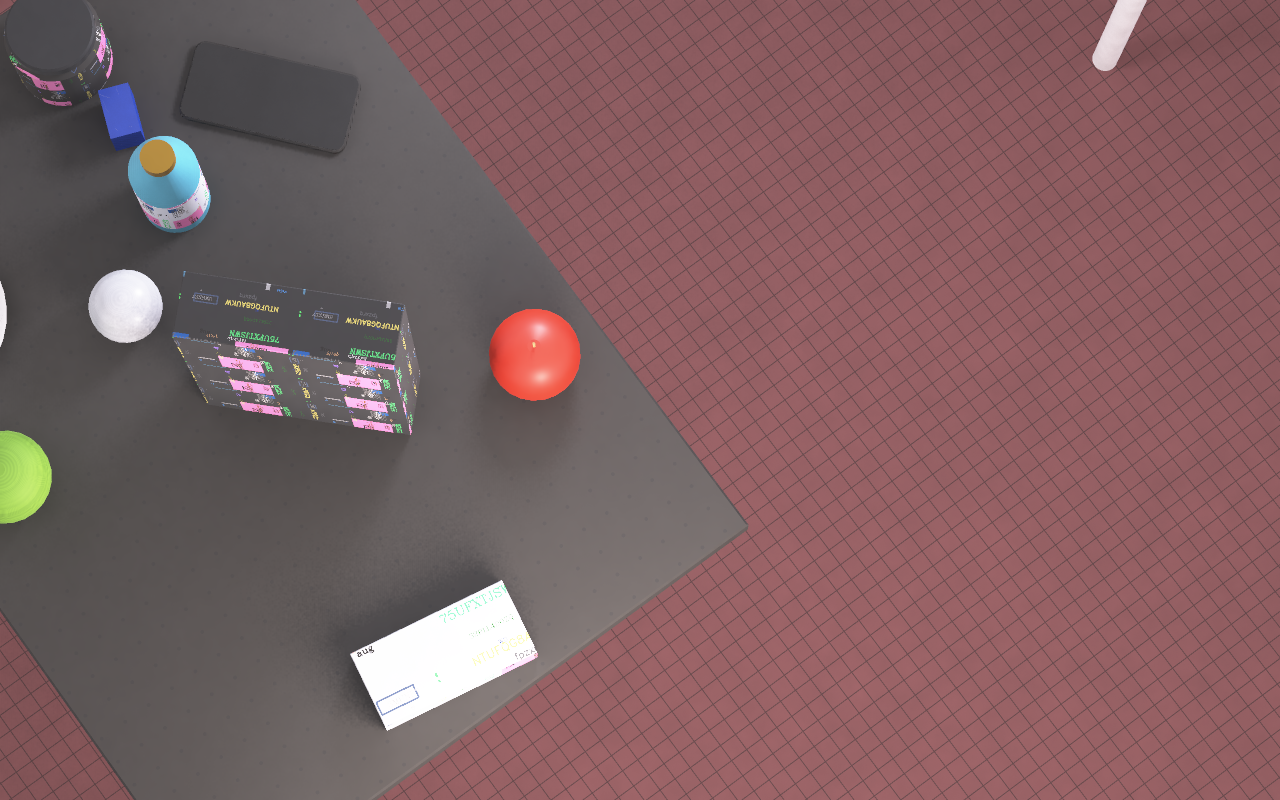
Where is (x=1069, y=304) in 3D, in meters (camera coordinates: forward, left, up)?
(4.209, -0.472, 0.105)

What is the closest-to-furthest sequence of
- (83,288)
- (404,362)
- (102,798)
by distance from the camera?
1. (404,362)
2. (83,288)
3. (102,798)

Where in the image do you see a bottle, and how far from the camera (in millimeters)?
[169, 184], 3301 millimeters

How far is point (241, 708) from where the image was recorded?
3341mm

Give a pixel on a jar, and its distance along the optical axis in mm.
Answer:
(58, 49), 3343 mm

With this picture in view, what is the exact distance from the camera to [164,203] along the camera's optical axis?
331.7 cm

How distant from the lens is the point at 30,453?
331.8 centimetres

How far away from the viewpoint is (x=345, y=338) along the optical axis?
10.189ft

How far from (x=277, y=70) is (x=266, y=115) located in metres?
0.043

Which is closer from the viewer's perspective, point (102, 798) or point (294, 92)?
point (294, 92)

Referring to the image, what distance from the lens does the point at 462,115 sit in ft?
13.918

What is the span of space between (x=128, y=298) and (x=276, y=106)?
0.232 m

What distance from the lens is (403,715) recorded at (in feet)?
10.838

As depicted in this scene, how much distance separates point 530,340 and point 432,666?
0.969ft

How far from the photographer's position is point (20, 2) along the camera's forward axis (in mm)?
3350

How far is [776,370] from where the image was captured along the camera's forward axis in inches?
164.99

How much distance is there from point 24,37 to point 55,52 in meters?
0.031

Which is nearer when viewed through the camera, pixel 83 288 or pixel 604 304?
pixel 83 288

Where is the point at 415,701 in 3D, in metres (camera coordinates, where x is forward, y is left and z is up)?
(3.306, 0.194, -0.260)
